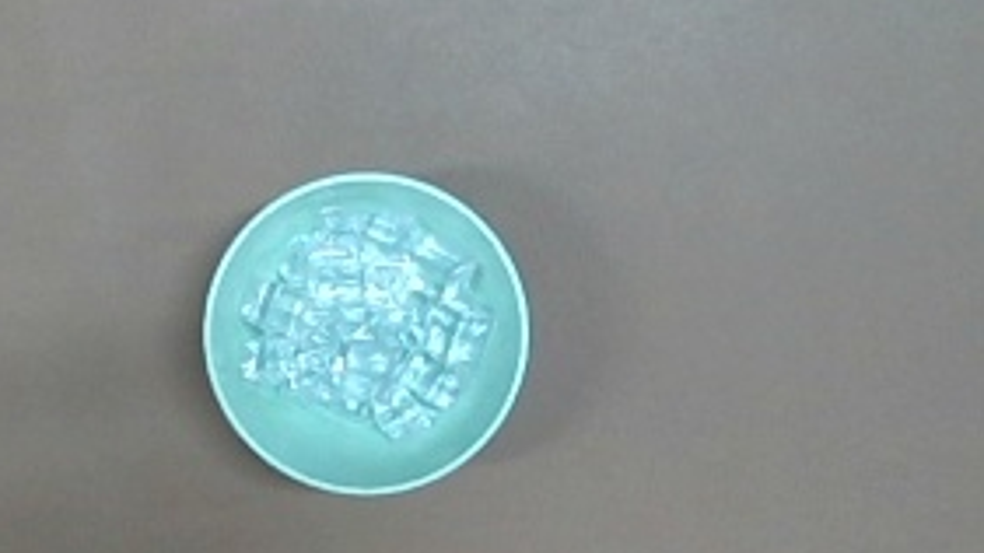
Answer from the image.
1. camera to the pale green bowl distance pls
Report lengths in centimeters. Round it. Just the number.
59
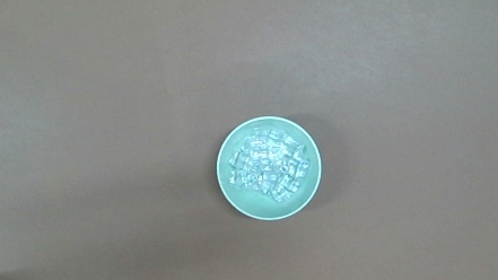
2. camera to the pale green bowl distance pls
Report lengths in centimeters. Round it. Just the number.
59
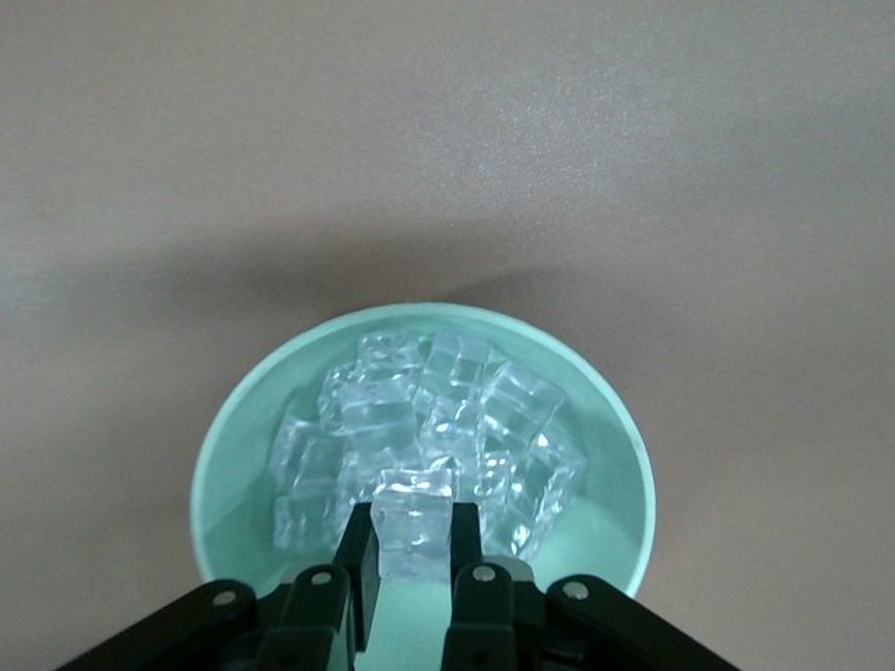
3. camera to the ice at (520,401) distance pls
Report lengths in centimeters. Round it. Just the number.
18
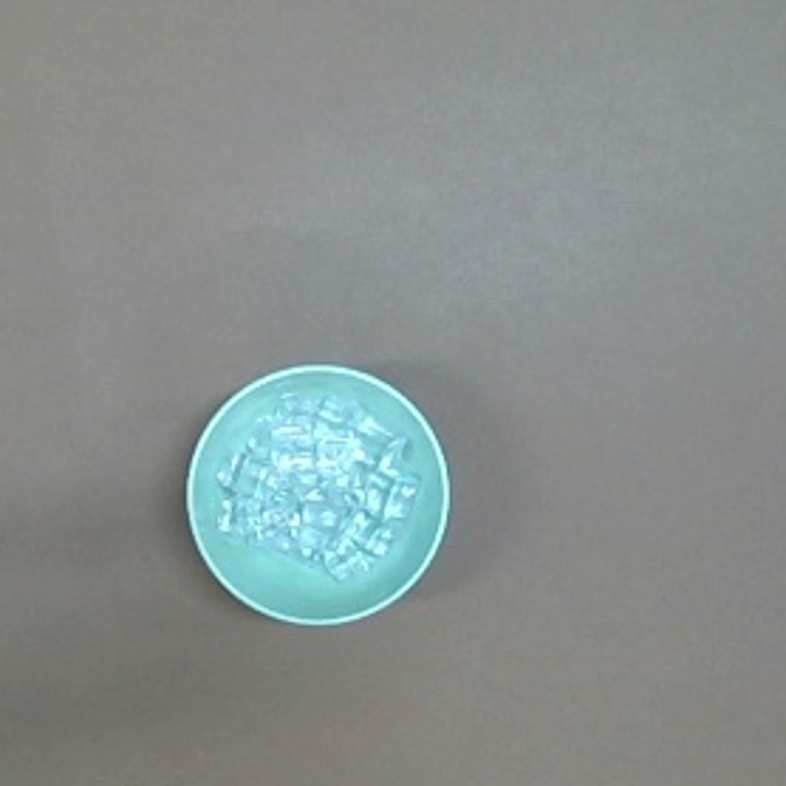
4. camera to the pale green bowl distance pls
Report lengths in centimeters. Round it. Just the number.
59
